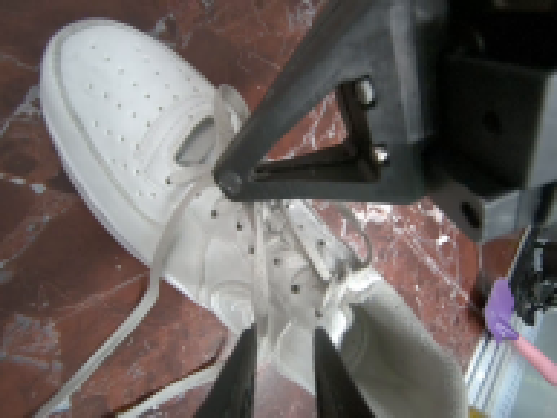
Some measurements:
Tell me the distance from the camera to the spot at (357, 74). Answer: Depth: 6.5 centimeters.
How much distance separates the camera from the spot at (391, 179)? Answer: About 8.5 centimeters from the camera.
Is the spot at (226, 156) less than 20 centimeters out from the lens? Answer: Yes.
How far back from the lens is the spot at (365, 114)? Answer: The spot at (365, 114) sits about 7.4 centimeters away.
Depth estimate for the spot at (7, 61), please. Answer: It's roughly 14.0 centimeters from the lens.
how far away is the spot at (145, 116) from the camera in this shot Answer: The spot at (145, 116) sits about 11.3 centimeters away.
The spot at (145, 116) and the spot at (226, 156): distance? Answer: Around 5.3 centimeters.
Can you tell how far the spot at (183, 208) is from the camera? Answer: About 11.8 centimeters from the camera.
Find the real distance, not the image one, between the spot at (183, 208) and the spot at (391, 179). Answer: That's roughly 9.5 centimeters.
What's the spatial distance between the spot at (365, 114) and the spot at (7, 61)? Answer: 20.3 centimeters or so.
